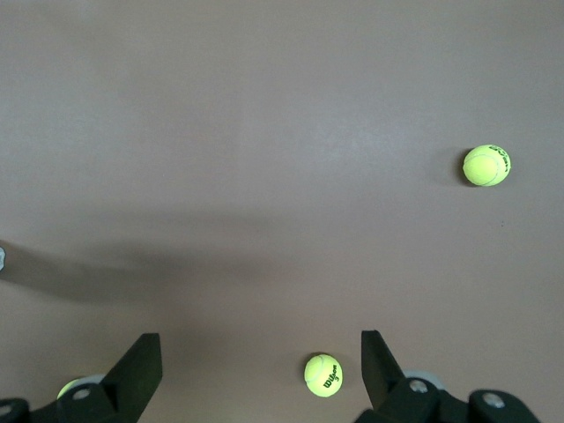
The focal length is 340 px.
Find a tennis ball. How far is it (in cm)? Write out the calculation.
Location: (486, 166)
Endpoints: (480, 147), (493, 184)
Size in the image = √((493 - 480)² + (184 - 147)²) = 39 px
Real size ≈ 6.3 cm
Distance = focal length · real size / size in the image = 340 · 6.3 / 39 = 54.9 cm
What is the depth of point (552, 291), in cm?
60.7
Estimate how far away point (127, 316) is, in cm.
64.5
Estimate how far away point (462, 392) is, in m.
0.638
